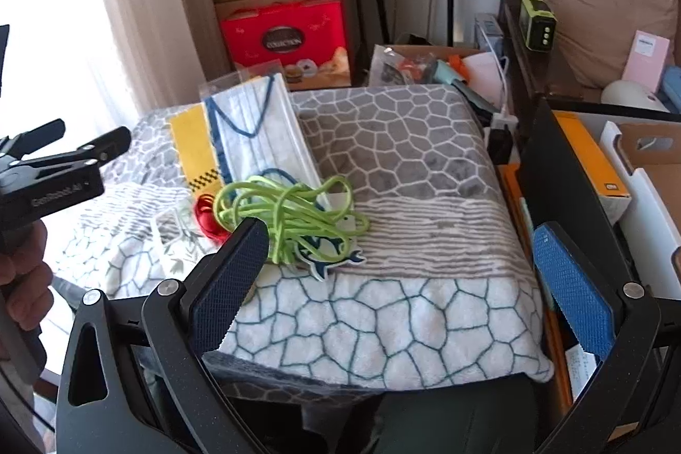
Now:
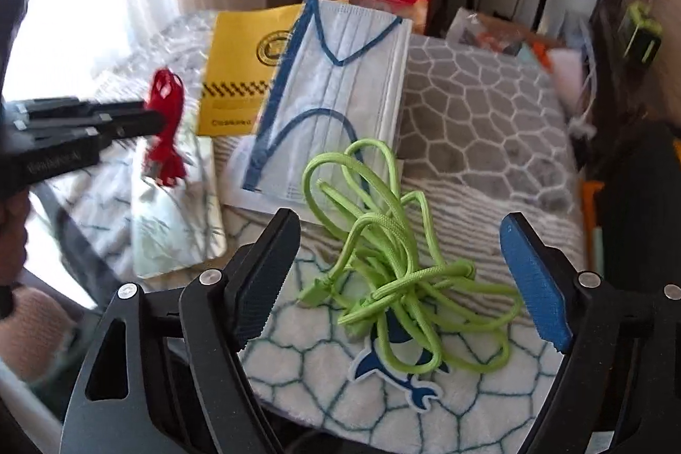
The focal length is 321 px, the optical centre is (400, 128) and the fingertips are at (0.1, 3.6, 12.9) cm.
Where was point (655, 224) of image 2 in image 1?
[556, 182]
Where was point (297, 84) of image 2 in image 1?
[236, 164]
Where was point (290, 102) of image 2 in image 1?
[239, 178]
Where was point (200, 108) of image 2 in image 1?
[191, 194]
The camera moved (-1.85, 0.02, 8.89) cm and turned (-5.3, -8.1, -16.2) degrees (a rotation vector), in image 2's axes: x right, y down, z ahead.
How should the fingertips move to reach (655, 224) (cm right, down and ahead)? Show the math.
In image 1: (556, 182)
Lens distortion: too large to triangulate
Estimated depth ~ 17.7 cm
Right of the camera ~ 19.3 cm
Down from the camera ~ 7.3 cm
Offset = (right, down, depth) - fingertips = (19.3, 7.3, 17.7) - (0.1, 3.6, 12.9) = (19.2, 3.7, 4.8) cm
Between the fingers? no
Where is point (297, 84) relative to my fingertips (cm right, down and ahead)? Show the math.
In image 1: (236, 164)
Lens distortion: too large to triangulate
Estimated depth ~ 22.5 cm
Right of the camera ~ -7.5 cm
Down from the camera ~ -3.2 cm
Offset = (right, down, depth) - fingertips = (-7.5, -3.2, 22.5) - (0.1, 3.6, 12.9) = (-7.6, -6.8, 9.6) cm
Between the fingers? no
